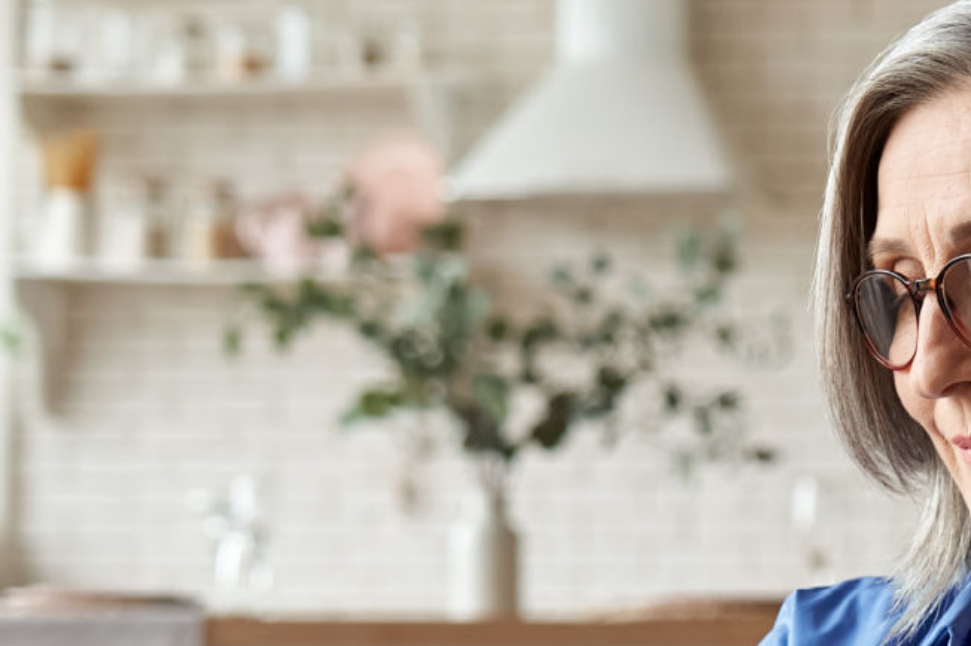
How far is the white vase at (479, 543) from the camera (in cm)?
361.5
